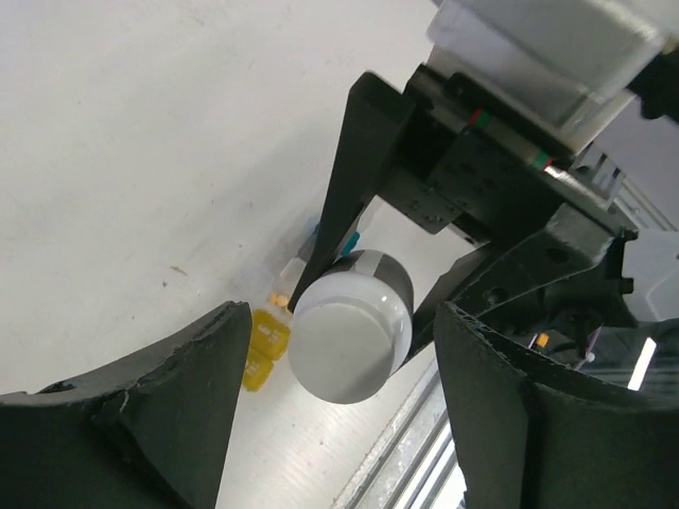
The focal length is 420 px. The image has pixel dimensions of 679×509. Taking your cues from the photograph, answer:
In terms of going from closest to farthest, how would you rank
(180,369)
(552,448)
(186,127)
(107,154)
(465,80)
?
1. (552,448)
2. (180,369)
3. (465,80)
4. (107,154)
5. (186,127)

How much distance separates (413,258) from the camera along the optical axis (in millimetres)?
439

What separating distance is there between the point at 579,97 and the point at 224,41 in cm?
42.7

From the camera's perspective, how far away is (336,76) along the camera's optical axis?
0.465m

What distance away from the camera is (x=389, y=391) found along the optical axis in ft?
1.285

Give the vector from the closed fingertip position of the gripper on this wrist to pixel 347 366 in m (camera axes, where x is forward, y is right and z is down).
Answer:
(0.001, 0.003, 0.021)

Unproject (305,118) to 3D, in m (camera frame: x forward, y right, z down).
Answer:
(0.437, -0.037, -0.148)

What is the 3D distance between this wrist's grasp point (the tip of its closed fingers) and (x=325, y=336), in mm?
11

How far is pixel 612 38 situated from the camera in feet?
0.256

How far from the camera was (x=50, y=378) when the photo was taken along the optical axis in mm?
304

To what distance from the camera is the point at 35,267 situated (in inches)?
12.53

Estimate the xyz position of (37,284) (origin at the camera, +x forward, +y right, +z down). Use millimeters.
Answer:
(316, -232, 20)

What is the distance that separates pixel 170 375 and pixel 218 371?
0.100 feet

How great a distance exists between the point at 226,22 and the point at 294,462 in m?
0.436

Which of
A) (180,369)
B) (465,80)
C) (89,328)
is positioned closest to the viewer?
(180,369)

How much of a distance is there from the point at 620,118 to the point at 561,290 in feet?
1.170

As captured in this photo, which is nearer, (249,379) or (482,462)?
(482,462)

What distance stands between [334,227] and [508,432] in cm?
11.8

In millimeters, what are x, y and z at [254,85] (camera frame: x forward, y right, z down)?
(426, -88, -178)

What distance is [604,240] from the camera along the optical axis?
0.433ft

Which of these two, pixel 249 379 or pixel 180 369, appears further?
pixel 249 379

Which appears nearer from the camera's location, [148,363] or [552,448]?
[552,448]

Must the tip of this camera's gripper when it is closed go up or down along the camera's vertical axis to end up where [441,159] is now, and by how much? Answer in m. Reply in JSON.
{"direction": "up", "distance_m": 0.056}

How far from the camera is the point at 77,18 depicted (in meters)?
0.380

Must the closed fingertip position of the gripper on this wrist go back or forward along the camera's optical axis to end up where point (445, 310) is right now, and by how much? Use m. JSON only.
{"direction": "back", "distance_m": 0.019}

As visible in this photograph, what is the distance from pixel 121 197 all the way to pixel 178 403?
319mm

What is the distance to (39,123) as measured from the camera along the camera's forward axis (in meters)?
0.346
